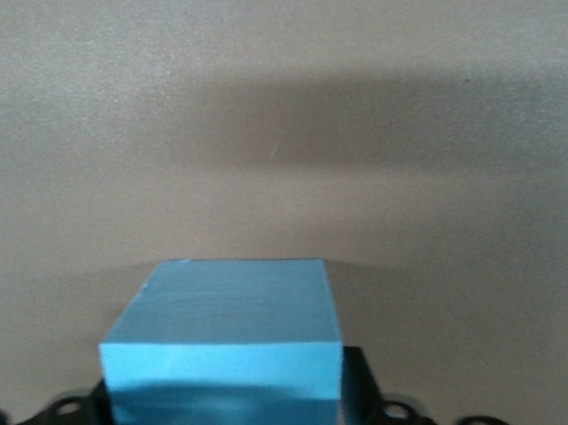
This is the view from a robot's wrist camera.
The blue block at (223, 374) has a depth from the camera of 11.2 cm.
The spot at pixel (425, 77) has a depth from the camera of 14.6 cm.
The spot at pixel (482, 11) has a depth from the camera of 14.1 cm.
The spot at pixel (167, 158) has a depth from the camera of 15.2 cm.
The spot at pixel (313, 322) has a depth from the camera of 12.2 cm.
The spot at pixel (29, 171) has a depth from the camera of 15.2 cm.
